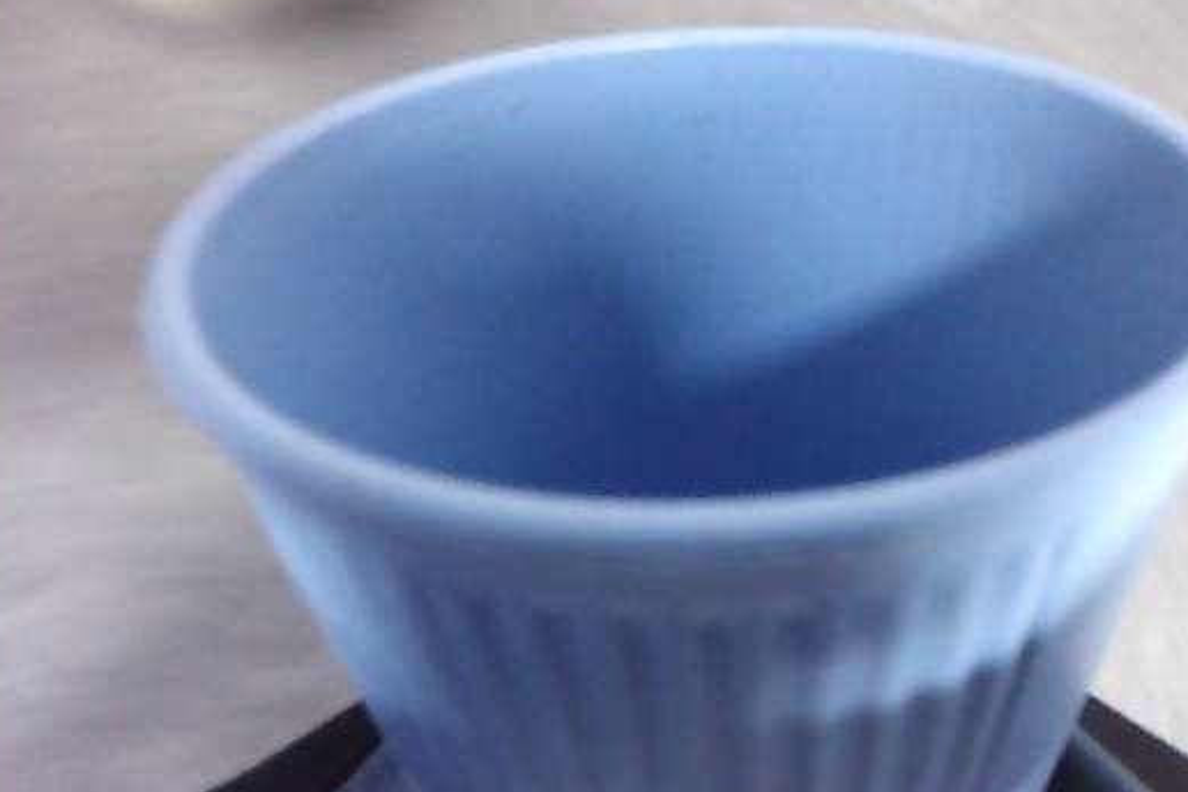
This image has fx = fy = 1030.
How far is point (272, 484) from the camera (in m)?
0.058
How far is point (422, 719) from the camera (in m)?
0.070
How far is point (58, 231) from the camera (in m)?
0.134
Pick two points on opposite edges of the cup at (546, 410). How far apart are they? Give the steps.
Real size ≈ 7.4 cm
Opposite edges: (173, 226), (1087, 678)
Size in pixels = √((1087 - 173)² + (678 - 226)²) = 1020 px
